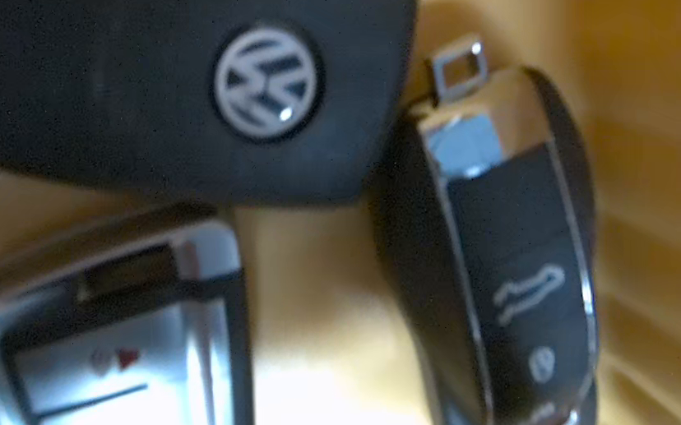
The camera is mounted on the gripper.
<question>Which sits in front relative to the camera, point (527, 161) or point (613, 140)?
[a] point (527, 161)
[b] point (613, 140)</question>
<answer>a</answer>
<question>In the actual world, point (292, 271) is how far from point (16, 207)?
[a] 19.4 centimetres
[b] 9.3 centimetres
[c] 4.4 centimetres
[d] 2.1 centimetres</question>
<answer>c</answer>
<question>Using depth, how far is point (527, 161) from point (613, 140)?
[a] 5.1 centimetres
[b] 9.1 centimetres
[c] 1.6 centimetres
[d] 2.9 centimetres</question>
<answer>d</answer>
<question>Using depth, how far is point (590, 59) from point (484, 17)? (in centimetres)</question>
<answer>2.0 centimetres</answer>
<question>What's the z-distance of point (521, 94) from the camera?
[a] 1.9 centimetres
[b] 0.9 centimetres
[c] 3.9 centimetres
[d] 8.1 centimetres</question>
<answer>d</answer>
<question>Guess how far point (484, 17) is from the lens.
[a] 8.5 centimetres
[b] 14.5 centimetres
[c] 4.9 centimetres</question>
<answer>a</answer>
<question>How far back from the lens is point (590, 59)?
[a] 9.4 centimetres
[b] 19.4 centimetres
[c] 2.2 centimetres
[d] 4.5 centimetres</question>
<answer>a</answer>
